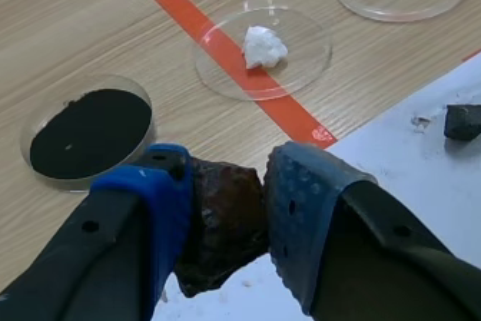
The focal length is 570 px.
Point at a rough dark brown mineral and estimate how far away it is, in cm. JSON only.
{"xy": [228, 232], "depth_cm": 14.2}
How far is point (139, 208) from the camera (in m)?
0.114
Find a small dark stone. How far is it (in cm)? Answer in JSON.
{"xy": [467, 121], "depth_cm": 29.4}
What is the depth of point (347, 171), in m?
0.121
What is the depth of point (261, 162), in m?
0.329
